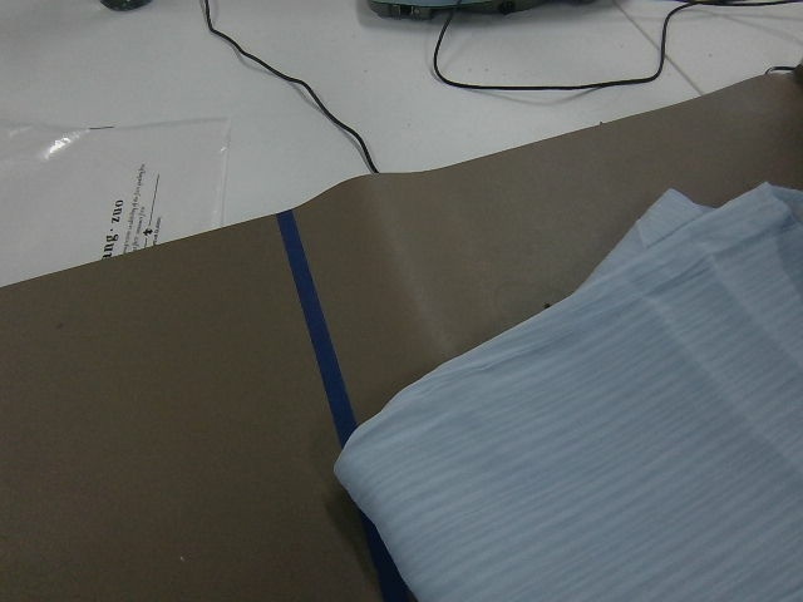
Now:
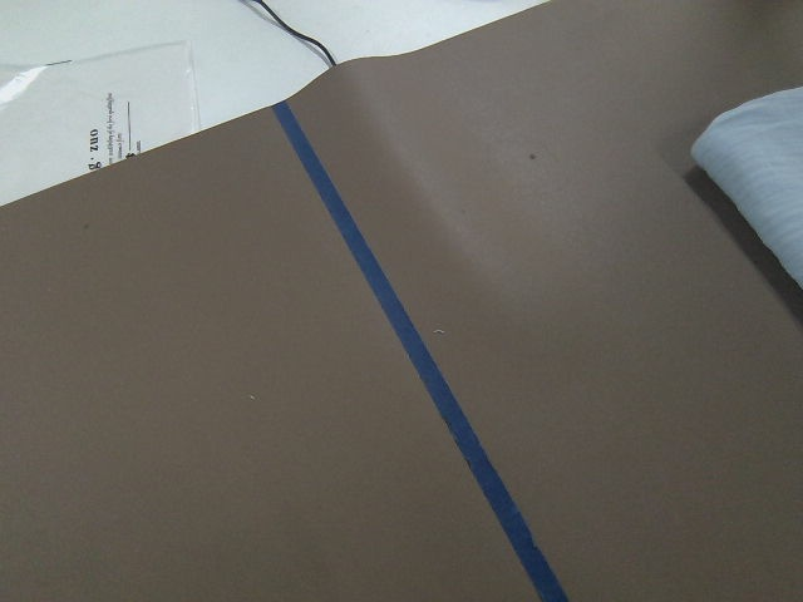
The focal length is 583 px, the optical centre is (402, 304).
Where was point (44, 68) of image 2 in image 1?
[87, 131]
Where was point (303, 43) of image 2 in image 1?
[341, 131]
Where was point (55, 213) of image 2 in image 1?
[34, 306]
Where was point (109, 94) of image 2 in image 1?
[142, 165]
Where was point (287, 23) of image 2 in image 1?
[330, 110]
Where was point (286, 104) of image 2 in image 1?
[292, 214]
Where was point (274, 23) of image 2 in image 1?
[317, 108]
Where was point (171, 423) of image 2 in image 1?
[90, 574]
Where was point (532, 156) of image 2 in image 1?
[545, 304]
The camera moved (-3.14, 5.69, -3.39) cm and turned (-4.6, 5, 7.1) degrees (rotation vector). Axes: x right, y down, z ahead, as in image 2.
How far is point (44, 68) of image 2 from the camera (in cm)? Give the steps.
Same point in image 1: (87, 131)
Lens distortion: small
Without the rotation = (87, 131) rotated by (4.6, -5, -7.1) degrees = (-16, 115)
Disparity in x = -16 - 44 = -60 px
Pixels from centre = -16 - 402 = -418 px
Depth = (focal length · move right - pixels from centre · move ahead) / disparity = (583 · (-3.14) - (-418) · (-3.39)) / (-60) = (-1830.62 - 1417.02) / (-60) = -3247.64 / (-60) = 54.1 cm
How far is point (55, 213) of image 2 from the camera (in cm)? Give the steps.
Same point in image 1: (34, 306)
Lens distortion: small
Without the rotation = (34, 306) rotated by (4.6, -5, -7.1) degrees = (-41, 310)
Disparity in y = 310 - 213 = 97 px
Pixels from centre = 310 - 304 = 6 px
Depth = (focal length · move down - pixels from centre · move ahead) / disparity = (583 · 5.69 - 6 · (-3.39)) / 97 = (3317.27 - (-20.34)) / 97 = 3337.61 / 97 = 34.4 cm
